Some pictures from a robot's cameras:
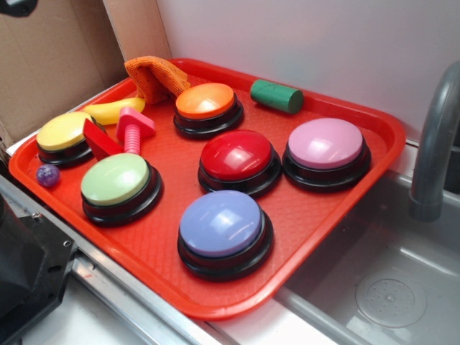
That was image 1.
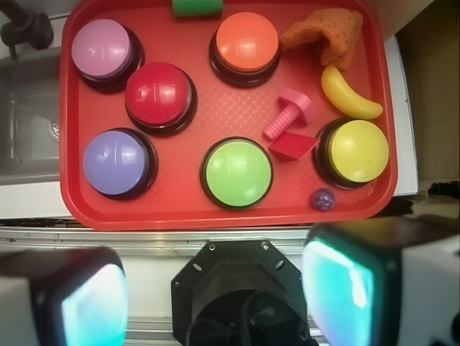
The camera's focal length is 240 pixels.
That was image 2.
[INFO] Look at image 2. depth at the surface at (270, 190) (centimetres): 29.3
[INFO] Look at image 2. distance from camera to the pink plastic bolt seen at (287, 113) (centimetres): 27.7
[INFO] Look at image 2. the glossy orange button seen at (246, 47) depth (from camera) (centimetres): 26.5
